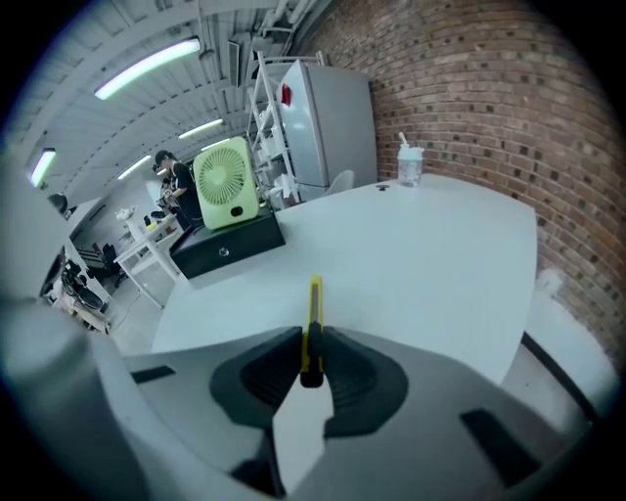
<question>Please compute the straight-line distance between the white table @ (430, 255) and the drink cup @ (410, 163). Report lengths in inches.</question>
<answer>17.9 inches</answer>
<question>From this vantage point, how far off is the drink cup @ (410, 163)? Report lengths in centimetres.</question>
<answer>44.9 centimetres</answer>
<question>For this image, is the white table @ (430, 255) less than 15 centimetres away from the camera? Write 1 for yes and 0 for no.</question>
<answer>0</answer>
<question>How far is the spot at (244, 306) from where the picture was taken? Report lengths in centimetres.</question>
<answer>19.9 centimetres</answer>
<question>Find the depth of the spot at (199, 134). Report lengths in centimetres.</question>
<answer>308.0 centimetres</answer>
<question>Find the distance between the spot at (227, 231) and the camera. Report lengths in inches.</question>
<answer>10.3 inches</answer>
